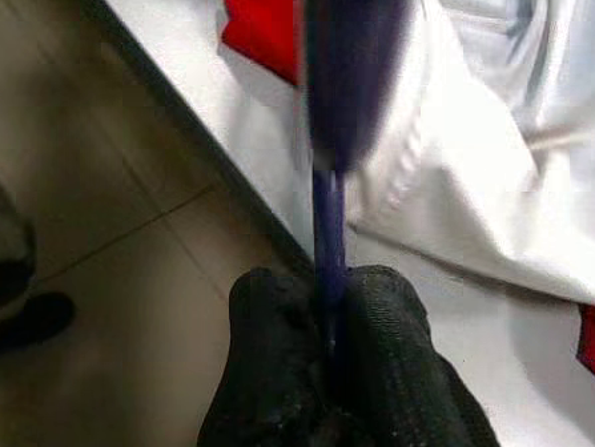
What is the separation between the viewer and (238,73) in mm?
190

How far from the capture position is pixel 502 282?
0.191 m

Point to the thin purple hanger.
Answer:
(353, 56)

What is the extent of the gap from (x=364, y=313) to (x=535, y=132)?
141mm

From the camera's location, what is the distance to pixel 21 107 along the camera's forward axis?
0.927 metres

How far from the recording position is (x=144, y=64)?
18.3 centimetres

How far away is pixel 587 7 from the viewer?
199 mm

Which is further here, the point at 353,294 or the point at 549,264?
the point at 549,264

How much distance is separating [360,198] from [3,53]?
3.223 feet

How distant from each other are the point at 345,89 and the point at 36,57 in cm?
105.4

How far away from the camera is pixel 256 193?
6.93 inches

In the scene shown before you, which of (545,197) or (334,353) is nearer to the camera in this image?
(334,353)

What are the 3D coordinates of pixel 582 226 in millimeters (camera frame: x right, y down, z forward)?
(96, 1, 182)

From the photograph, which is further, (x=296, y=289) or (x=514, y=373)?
(x=514, y=373)

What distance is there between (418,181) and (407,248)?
0.90 inches

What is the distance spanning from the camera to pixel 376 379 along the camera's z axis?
6.3cm

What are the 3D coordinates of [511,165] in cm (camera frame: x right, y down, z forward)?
(7.1, -1.9, 18.0)

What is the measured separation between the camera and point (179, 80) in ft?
0.593
